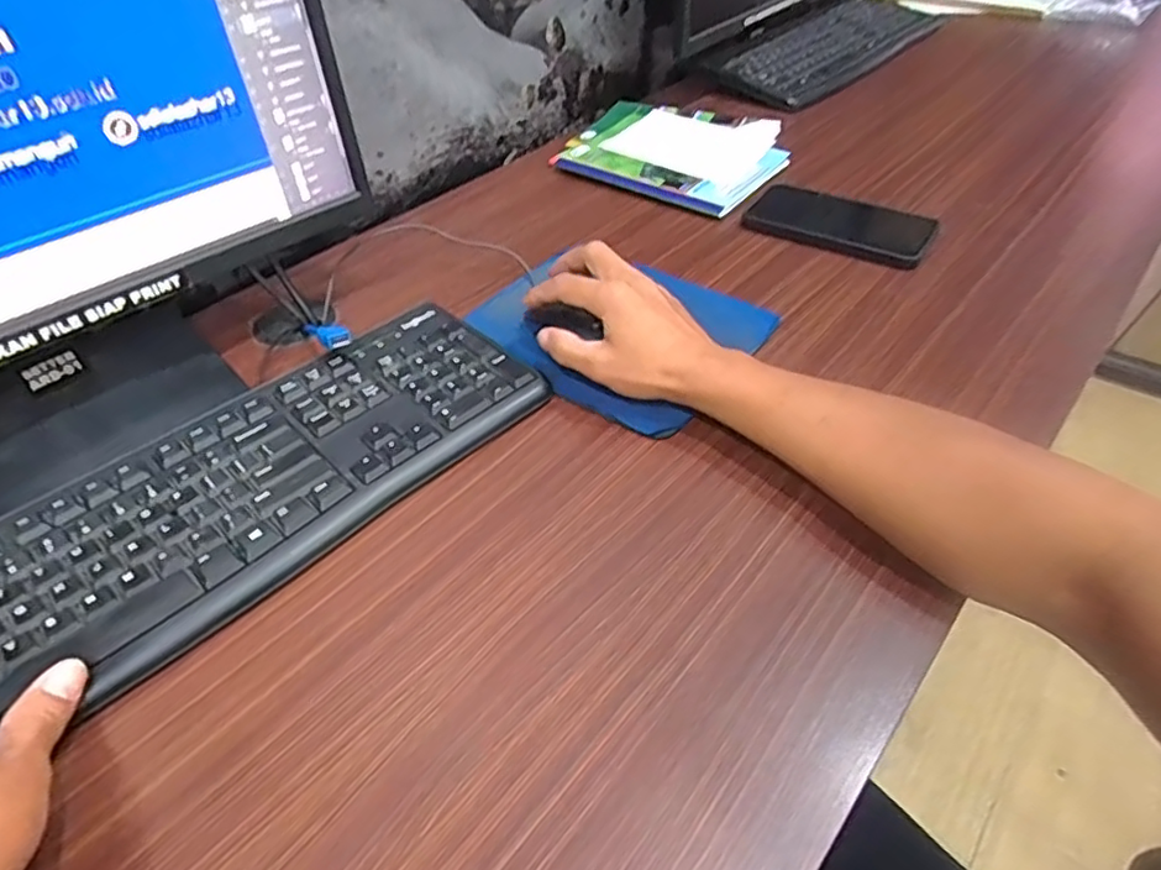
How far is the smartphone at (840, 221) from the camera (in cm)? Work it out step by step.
Opposite edges: (752, 203), (930, 245)
True size parallel to the image plane ~ 16.7 cm
Size in pixels = sqrt((930 - 752)**2 + (245 - 203)**2) = 183 px
Focal length ~ 700 px
Distance = focal length * true size / size in pixels = 700 * 16.7 / 183 = 63.9 cm
